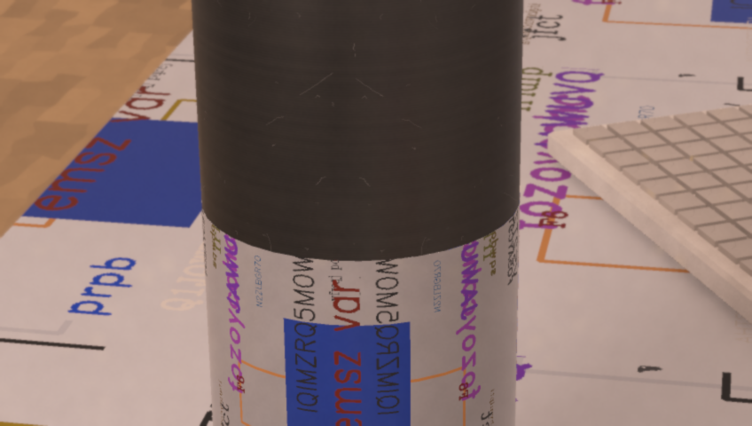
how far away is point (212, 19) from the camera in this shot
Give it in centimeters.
47.5

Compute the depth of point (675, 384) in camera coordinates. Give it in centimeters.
74.1

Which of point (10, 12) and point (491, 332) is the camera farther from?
point (10, 12)

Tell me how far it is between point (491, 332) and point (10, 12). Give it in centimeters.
299.0

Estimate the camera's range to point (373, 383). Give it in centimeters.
49.4

